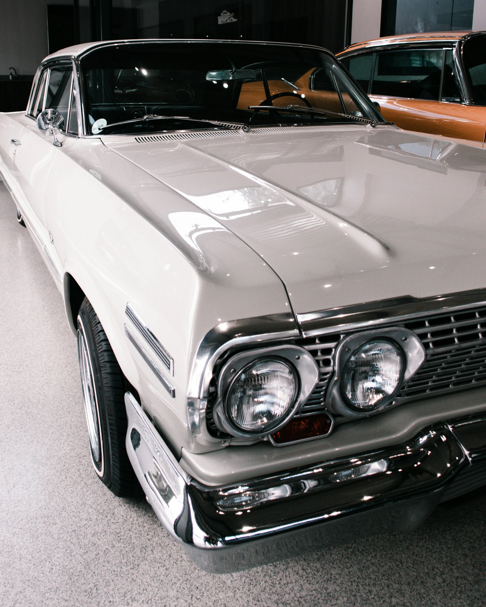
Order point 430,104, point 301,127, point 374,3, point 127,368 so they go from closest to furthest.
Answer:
point 127,368 < point 301,127 < point 430,104 < point 374,3

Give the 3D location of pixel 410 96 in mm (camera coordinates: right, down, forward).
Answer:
(1367, -1694, 4297)

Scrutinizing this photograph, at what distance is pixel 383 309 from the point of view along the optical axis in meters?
1.05

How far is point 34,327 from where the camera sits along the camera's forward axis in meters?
2.79

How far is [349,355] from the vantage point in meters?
1.06

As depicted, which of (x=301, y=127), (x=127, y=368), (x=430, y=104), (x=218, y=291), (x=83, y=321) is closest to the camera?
(x=218, y=291)

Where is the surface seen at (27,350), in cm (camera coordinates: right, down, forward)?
(-105, 23, 256)

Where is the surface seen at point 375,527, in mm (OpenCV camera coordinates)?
(280, 473, 1112)

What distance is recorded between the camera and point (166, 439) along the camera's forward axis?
1.14 meters

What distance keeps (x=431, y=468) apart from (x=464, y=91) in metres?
3.56

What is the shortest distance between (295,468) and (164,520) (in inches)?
11.4

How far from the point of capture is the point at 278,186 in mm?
1519

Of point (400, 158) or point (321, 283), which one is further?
point (400, 158)

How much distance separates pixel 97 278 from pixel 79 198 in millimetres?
387

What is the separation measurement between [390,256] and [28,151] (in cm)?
219

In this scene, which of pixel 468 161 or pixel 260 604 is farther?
pixel 468 161

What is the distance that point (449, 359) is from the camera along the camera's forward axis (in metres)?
1.18

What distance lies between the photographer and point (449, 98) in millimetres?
3975

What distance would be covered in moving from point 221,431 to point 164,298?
0.29 m

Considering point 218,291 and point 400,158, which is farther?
point 400,158

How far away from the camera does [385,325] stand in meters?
1.06

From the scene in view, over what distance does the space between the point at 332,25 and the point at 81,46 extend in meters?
7.05

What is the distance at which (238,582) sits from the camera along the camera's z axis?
1411 millimetres
